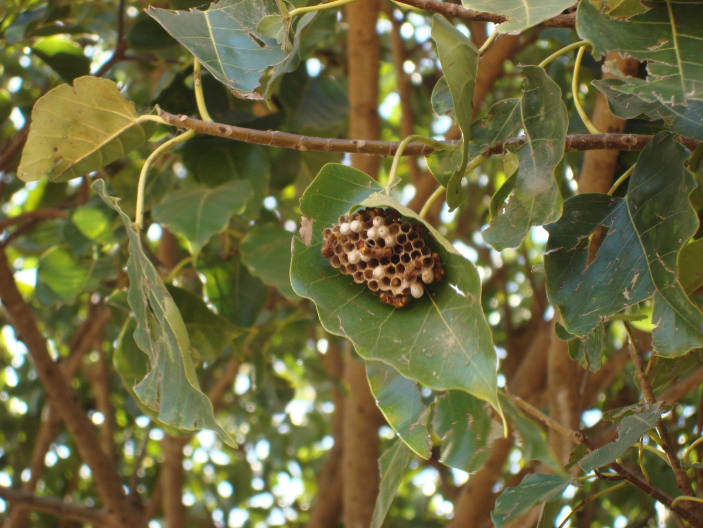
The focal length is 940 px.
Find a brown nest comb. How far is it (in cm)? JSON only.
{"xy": [382, 254], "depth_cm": 34.9}
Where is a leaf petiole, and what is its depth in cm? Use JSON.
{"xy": [146, 172], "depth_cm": 40.0}
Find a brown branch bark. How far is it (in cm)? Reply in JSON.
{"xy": [391, 147], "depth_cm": 37.4}
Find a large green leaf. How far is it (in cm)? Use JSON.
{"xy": [163, 342], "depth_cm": 39.3}
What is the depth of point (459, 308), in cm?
33.1
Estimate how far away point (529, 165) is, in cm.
36.2
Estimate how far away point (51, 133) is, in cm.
44.3
